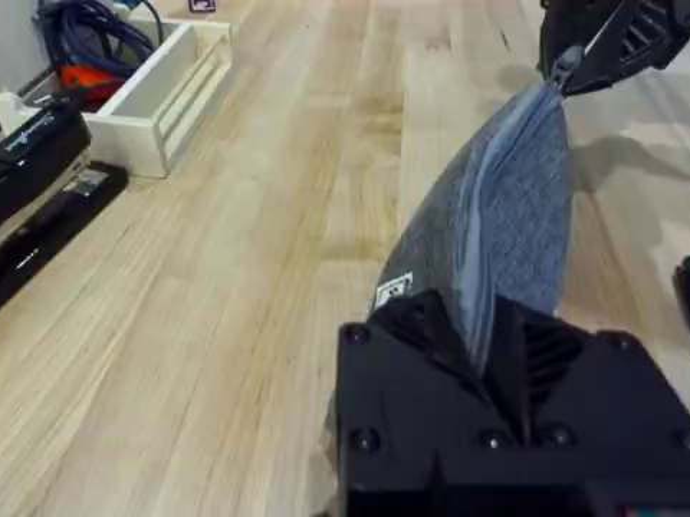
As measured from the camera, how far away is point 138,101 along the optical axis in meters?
0.38

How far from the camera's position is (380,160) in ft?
1.30

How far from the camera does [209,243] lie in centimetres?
32.3

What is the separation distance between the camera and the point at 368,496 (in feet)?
0.31

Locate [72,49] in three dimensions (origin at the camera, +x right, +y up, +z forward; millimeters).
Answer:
(-207, 158, 392)

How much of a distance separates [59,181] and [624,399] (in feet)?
1.04

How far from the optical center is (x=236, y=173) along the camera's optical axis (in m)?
0.38

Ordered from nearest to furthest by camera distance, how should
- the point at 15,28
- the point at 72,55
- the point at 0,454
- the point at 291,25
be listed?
the point at 0,454 < the point at 15,28 < the point at 72,55 < the point at 291,25

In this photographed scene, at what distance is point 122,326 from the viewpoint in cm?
27.5

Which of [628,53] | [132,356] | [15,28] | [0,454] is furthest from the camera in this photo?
[15,28]

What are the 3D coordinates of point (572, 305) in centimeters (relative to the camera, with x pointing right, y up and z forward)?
(12.8, -2.6, 29.9)

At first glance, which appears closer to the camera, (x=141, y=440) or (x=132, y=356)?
(x=141, y=440)

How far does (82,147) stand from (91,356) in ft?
0.45

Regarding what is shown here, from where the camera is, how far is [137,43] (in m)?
0.44

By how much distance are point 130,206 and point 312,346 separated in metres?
0.17

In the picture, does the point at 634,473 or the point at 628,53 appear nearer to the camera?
the point at 634,473

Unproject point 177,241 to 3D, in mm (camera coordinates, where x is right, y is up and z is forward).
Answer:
(-104, 10, 323)

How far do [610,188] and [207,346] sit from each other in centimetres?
29.9

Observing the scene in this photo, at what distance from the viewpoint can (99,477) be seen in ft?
0.71

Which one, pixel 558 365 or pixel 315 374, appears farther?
pixel 315 374

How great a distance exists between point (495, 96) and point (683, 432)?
416 mm

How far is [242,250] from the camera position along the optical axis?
0.32 metres

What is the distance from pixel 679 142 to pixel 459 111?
0.575 ft
